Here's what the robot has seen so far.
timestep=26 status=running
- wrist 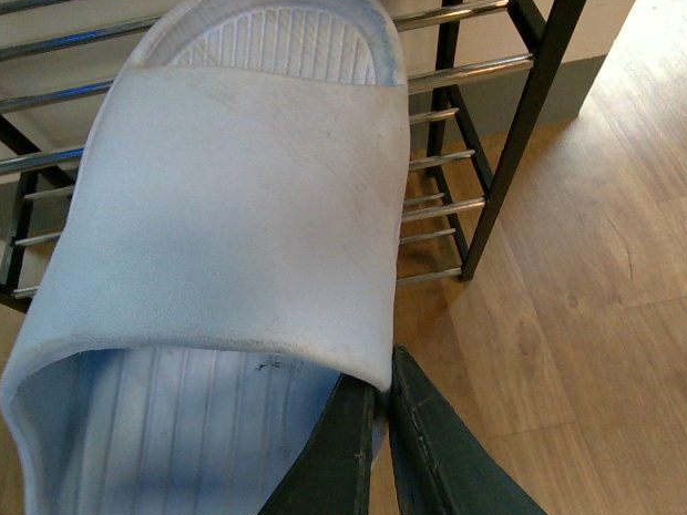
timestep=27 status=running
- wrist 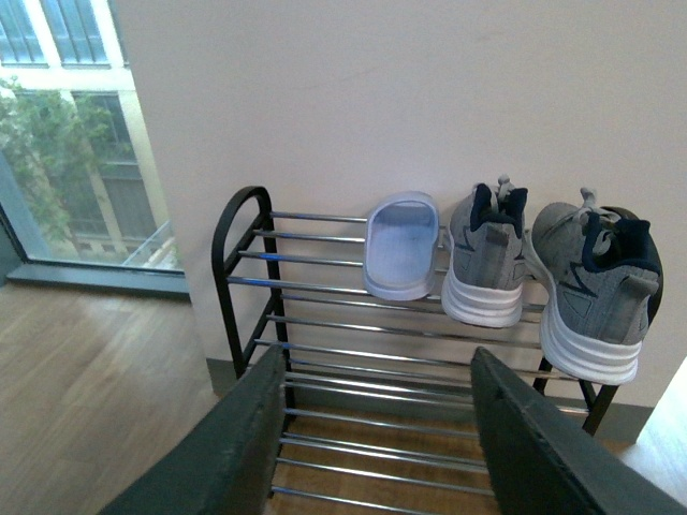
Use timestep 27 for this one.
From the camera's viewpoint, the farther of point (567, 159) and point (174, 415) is point (174, 415).
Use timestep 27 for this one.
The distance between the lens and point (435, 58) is 21.1 in.
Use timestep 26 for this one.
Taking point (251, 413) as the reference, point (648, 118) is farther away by 20.4 in.
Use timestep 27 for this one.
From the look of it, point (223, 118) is 24.4 in from the camera.
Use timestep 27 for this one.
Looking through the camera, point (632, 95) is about 20.6 in away.
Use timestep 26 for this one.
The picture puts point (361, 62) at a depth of 5.3 in.
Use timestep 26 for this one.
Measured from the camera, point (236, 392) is 4.7 in away.
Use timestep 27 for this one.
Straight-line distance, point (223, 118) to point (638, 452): 40.5 in.
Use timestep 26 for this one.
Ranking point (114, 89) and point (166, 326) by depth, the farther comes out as point (114, 89).
